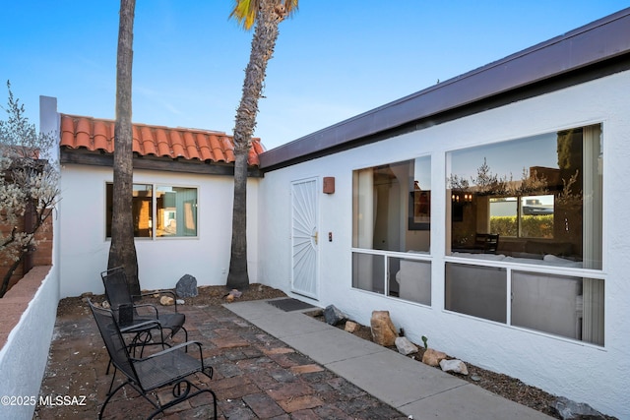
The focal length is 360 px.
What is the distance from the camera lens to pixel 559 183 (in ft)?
12.0

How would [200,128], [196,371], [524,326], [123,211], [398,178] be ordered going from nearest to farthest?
[196,371], [524,326], [398,178], [123,211], [200,128]

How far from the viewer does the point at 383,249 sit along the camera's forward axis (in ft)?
18.3

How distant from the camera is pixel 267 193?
894 cm

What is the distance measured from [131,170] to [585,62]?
23.2 ft

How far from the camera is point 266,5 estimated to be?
24.4ft

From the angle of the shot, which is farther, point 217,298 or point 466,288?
point 217,298

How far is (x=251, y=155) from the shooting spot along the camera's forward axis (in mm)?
9008

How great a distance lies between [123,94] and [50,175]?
2586 millimetres

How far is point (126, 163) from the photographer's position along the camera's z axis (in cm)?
689

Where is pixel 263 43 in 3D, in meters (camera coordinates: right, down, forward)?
(-1.10, -3.53, 7.61)

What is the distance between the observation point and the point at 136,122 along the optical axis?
334 inches

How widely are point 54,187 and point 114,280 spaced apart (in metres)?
1.48

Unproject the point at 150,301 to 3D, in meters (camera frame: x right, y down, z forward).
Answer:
(-3.39, 1.88, 7.37)

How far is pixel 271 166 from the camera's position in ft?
28.5

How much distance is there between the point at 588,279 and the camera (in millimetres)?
3285

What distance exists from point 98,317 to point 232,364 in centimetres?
179

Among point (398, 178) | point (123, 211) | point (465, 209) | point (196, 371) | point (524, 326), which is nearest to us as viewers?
point (196, 371)

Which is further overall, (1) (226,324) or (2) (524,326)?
(1) (226,324)

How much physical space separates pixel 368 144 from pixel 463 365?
341cm

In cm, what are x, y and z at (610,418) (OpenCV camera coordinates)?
(247, 174, 299)

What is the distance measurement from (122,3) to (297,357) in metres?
7.15

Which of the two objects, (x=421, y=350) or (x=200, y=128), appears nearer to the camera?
(x=421, y=350)
